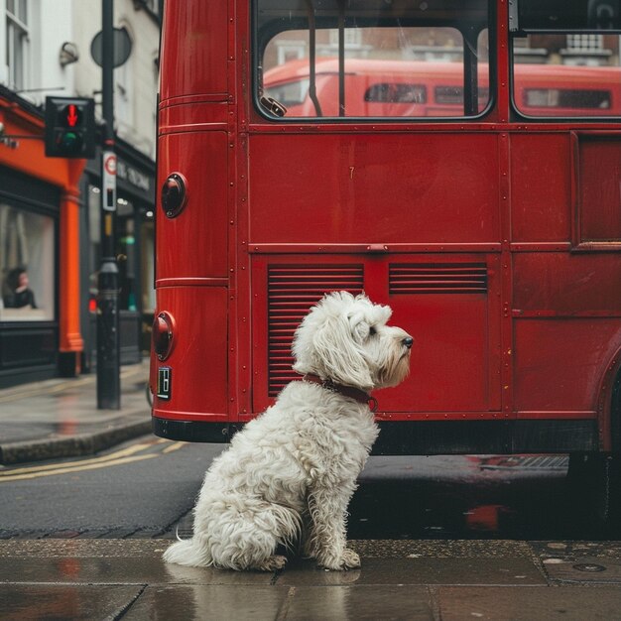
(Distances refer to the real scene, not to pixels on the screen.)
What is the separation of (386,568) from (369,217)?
199 centimetres

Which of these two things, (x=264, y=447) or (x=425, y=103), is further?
(x=425, y=103)

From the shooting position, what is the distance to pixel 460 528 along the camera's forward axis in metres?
5.76

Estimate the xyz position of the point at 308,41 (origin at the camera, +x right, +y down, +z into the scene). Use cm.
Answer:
(-1, -161, 558)

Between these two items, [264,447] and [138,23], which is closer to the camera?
[264,447]

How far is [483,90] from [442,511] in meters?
2.77

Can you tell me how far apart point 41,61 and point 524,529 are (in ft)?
43.3

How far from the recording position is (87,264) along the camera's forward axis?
17859 millimetres

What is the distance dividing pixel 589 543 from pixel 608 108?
2.51 m

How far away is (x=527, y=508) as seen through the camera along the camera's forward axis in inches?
250

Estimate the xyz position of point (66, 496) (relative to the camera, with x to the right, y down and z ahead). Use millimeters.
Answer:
(-1825, 1394, 6992)

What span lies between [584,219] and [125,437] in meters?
6.33

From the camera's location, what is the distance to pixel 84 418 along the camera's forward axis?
1095 centimetres

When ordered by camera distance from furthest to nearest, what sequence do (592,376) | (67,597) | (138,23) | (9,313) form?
(138,23) → (9,313) → (592,376) → (67,597)

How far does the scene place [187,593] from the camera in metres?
4.21

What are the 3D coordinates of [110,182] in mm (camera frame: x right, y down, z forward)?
(-2601, -1671, 12141)

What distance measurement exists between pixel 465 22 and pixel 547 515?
317 cm

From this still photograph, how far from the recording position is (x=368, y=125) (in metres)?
5.43

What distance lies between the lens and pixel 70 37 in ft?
55.7

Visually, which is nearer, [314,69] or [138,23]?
[314,69]

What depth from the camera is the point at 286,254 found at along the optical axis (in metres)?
5.44

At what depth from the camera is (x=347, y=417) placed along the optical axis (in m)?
4.50

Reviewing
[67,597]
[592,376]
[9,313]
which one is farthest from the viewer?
[9,313]
